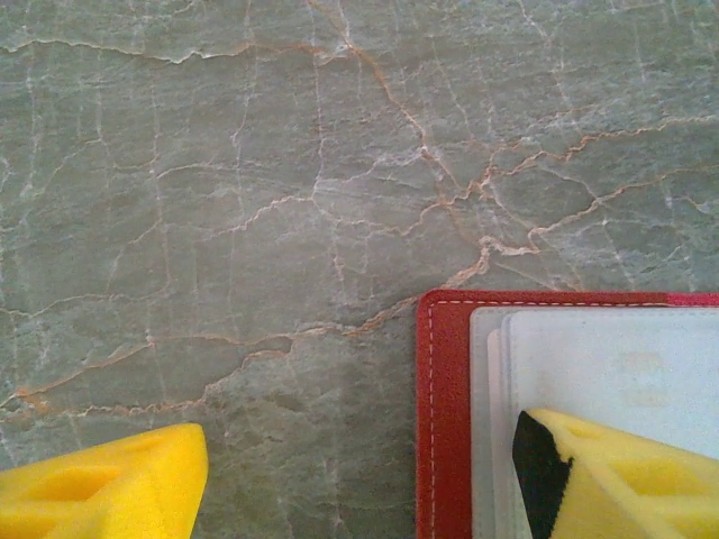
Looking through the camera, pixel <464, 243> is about 111 millimeters away.
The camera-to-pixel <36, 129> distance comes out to 123 millimeters.
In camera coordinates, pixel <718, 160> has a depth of 108 millimeters.
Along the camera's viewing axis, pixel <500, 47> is 116 millimeters out.
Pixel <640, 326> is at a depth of 96 millimeters.
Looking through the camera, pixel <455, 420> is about 105 millimeters away.
